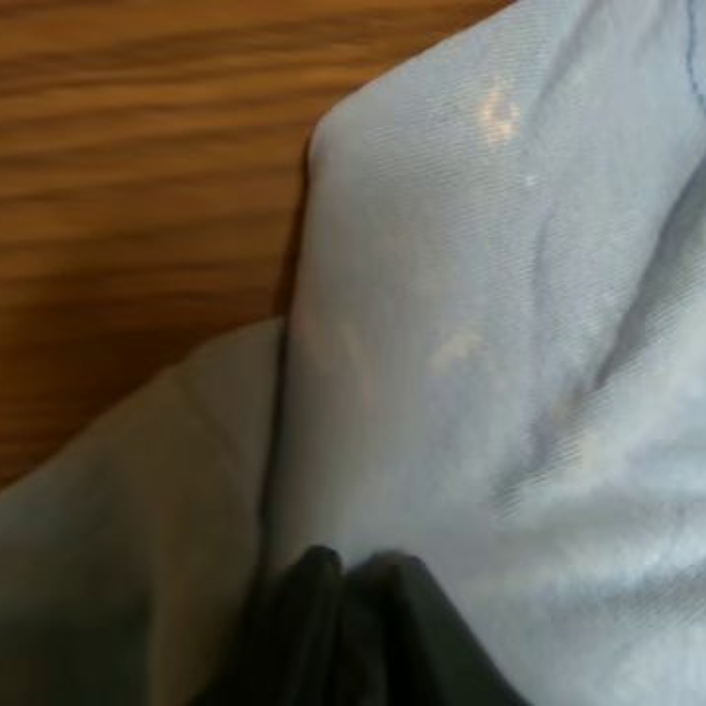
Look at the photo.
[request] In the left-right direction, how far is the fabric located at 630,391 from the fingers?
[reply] Measured left/right from the fingertips, the fabric located at 630,391 sits 4.6 cm right.
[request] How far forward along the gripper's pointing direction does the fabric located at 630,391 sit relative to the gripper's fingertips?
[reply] The approach-axis offset between the TCP and the fabric located at 630,391 is 2.5 cm.
